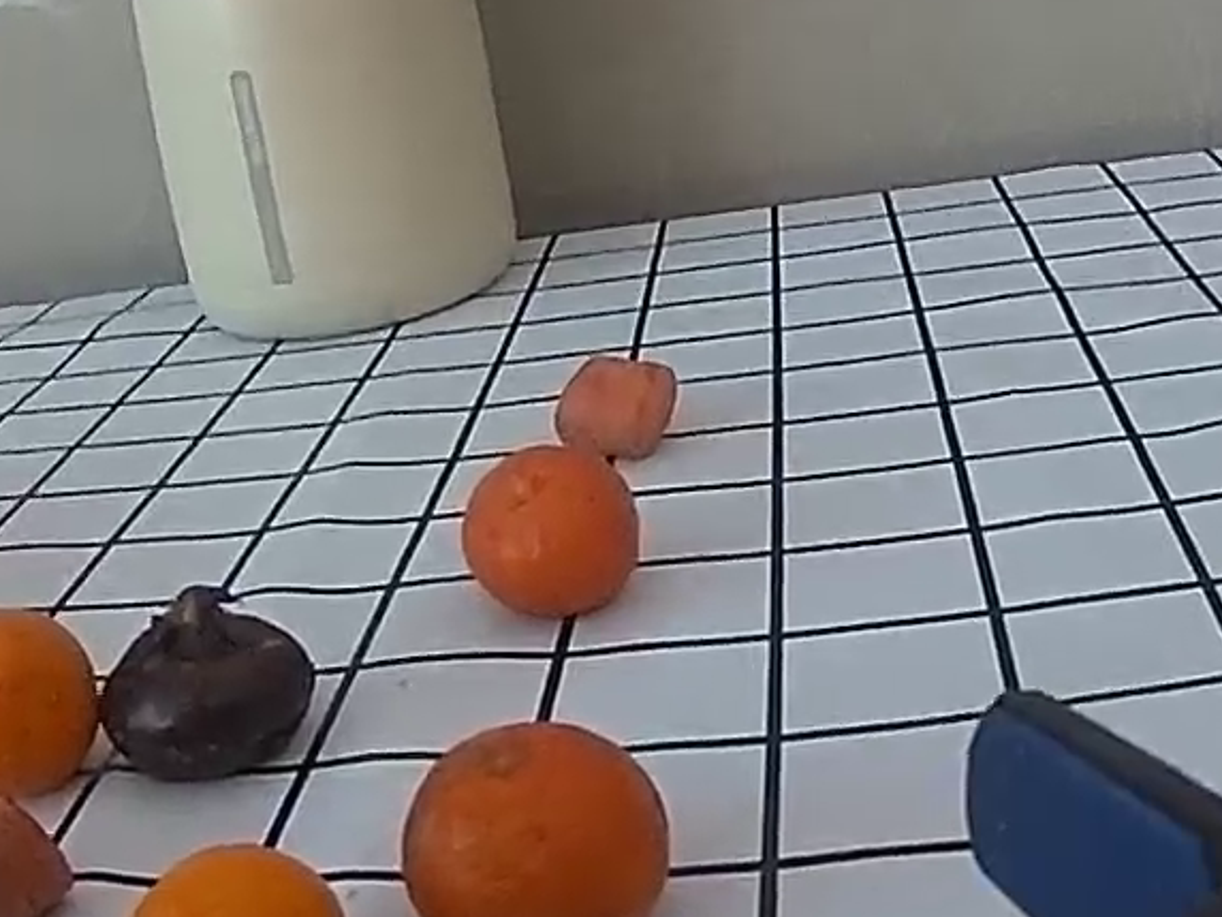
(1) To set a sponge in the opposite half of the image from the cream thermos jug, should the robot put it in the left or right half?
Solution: right
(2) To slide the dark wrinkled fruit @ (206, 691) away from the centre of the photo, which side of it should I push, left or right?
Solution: right
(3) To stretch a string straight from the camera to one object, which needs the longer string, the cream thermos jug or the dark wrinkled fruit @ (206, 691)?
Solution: the cream thermos jug
